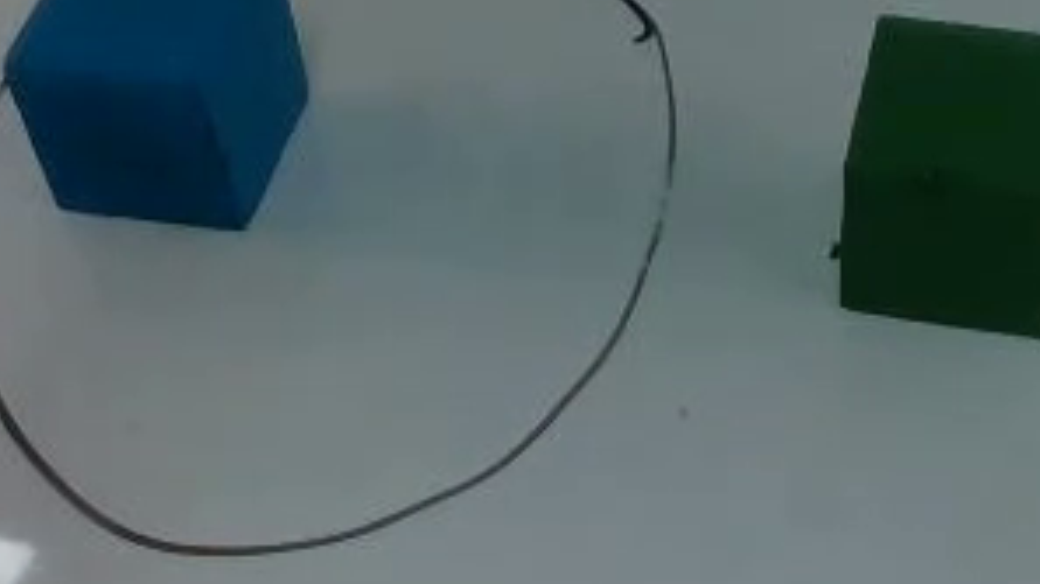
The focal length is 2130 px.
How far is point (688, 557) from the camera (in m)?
0.444
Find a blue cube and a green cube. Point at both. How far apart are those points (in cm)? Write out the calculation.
Blue cube: at (155, 71), depth ≈ 47.4 cm
Green cube: at (964, 166), depth ≈ 44.5 cm
Offset in the image plane ≈ 17.7 cm
Depth offset = 47.4 - 44.5 = 2.9 cm
Total distance = √(offset in the image plane² + depth offset²) = √(17.7² + 2.9²) = 17.9 cm
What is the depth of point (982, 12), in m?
0.550
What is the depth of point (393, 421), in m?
0.472
